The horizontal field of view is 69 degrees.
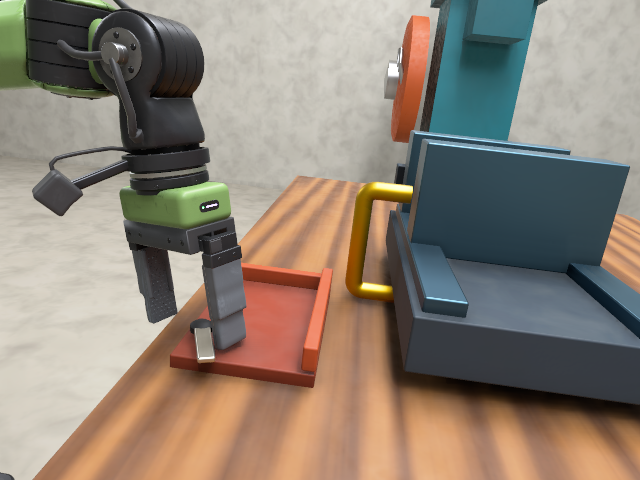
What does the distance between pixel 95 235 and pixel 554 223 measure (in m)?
3.268

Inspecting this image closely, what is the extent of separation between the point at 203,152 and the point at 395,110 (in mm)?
3397

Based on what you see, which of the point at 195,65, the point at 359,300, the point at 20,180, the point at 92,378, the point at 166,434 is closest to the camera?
the point at 166,434

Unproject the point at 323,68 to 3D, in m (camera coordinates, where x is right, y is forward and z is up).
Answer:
(0.037, 4.898, 1.804)

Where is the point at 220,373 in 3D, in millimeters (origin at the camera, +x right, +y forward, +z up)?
(-81, 379, -109)

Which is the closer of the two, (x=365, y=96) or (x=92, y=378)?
(x=92, y=378)

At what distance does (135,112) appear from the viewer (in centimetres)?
34.9

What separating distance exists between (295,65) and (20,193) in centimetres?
288.0

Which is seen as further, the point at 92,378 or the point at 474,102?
the point at 474,102

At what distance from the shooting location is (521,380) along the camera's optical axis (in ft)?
1.204

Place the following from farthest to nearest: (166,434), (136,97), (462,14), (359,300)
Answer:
1. (462,14)
2. (359,300)
3. (136,97)
4. (166,434)

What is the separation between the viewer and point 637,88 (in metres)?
4.677

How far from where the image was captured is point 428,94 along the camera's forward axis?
12.281 ft

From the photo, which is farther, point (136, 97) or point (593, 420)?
point (593, 420)

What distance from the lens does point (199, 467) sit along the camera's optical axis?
287 millimetres

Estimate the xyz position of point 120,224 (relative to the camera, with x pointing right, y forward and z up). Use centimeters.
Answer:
(-150.0, 350.2, 11.7)

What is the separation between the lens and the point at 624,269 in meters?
0.774

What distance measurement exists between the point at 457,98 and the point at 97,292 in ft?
8.815

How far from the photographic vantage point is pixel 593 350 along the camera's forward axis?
0.354 meters

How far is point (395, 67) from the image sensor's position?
11.680 ft

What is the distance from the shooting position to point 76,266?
2685 mm

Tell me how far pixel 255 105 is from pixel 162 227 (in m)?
4.951

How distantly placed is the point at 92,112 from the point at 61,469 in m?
5.763
